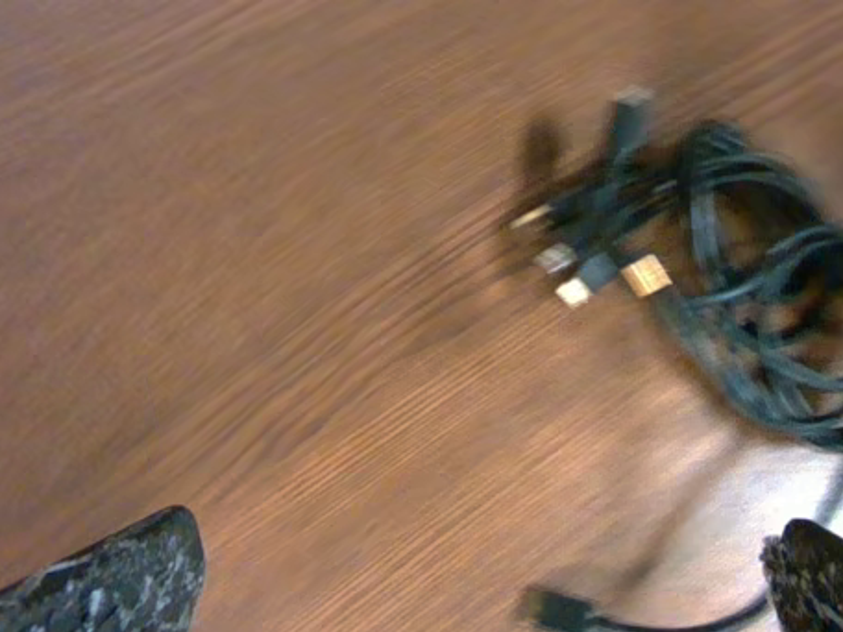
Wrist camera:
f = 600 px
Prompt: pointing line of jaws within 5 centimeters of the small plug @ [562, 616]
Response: No.

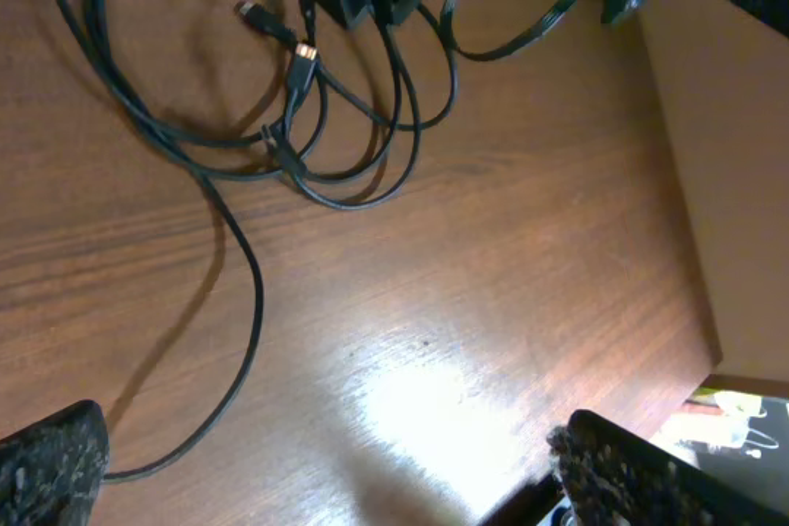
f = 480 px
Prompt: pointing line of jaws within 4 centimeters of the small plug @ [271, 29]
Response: No.

